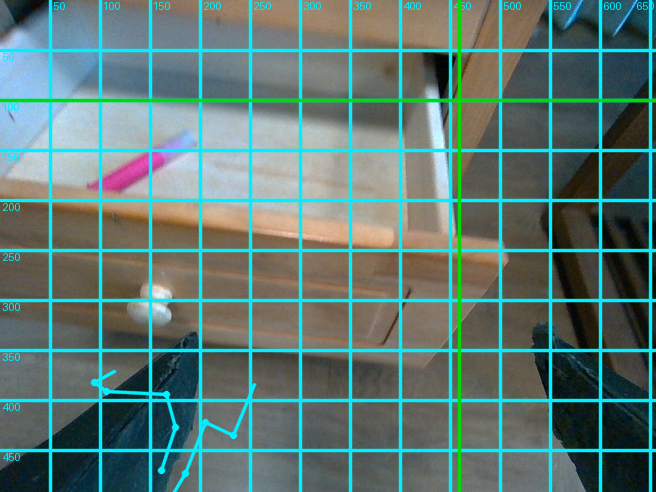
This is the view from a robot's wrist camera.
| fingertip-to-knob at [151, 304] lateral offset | 4 in to the left |
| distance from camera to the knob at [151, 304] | 9 in |
